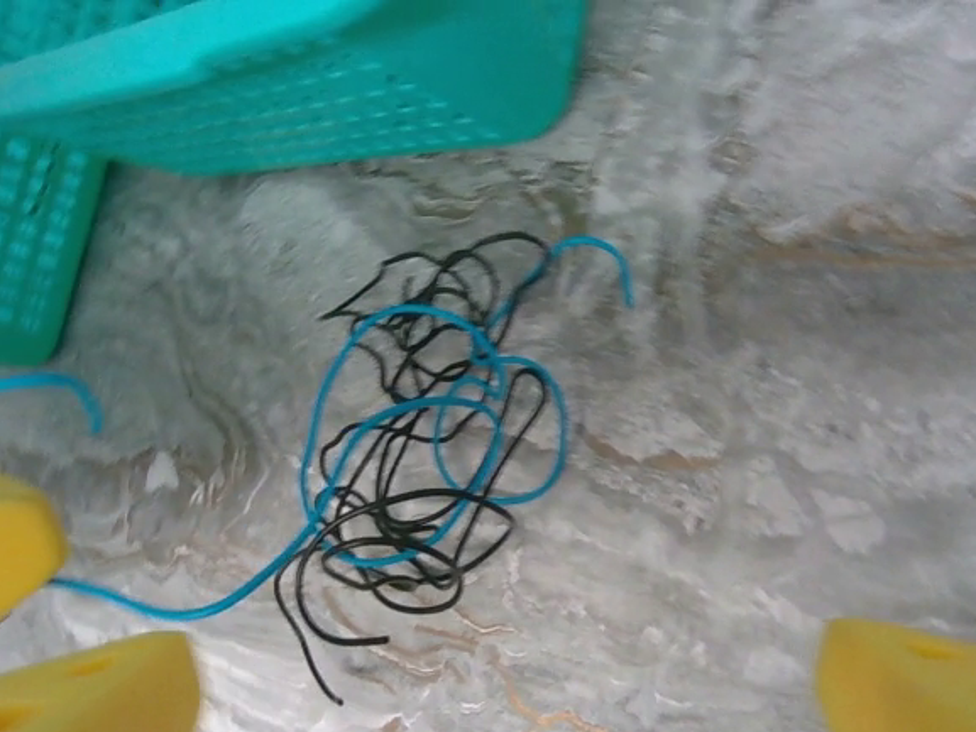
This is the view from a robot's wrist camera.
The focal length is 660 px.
gripper pushed 10 cm where it points... still short of the slotted teal basket @ (26, 190)? Format: JSON
=> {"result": true}
How far across, left or right, is the slotted teal basket @ (26, 190) from the jaws, in cm? Format: JSON Count right as positive.
=> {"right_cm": -21.9}
